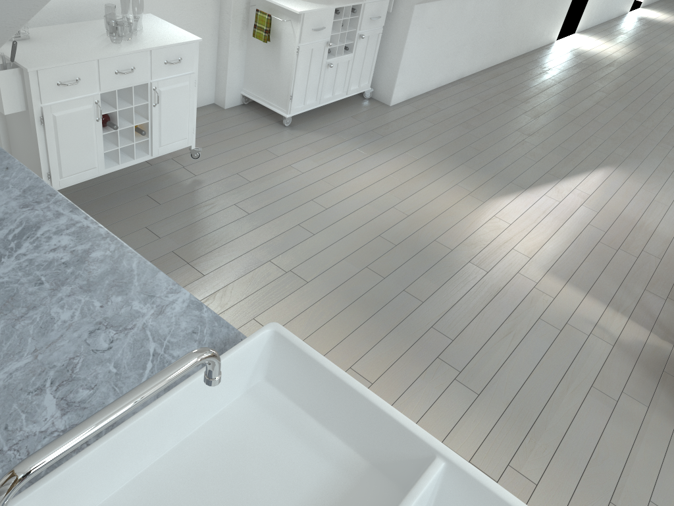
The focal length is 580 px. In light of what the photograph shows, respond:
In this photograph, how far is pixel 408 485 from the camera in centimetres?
128

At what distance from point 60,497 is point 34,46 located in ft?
7.94

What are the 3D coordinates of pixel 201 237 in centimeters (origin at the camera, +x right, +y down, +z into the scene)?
(-77, 1, 331)

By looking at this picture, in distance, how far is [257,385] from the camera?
145cm

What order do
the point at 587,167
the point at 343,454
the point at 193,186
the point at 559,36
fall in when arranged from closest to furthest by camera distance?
1. the point at 343,454
2. the point at 193,186
3. the point at 587,167
4. the point at 559,36

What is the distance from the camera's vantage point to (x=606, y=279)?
368 centimetres

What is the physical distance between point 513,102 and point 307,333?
4169 mm

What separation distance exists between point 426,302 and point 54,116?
2104 millimetres

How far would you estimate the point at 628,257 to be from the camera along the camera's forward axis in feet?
12.9

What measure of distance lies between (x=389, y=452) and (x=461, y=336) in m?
1.81

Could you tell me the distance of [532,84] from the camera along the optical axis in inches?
260

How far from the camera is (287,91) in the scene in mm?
4467

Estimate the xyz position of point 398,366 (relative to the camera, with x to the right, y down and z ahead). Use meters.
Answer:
(0.29, 0.62, 2.77)

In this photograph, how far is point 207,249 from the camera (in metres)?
3.23

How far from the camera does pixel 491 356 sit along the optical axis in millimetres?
2940

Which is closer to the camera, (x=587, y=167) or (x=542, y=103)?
(x=587, y=167)

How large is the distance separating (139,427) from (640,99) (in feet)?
23.7

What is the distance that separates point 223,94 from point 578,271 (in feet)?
9.67

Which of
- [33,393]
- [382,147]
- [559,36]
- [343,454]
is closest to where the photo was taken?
[33,393]

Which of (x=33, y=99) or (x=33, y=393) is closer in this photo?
(x=33, y=393)

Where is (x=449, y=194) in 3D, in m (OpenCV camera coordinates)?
(0.82, -0.29, 4.21)

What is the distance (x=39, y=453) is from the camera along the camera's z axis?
22.9 inches

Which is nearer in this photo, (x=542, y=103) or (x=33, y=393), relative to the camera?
(x=33, y=393)
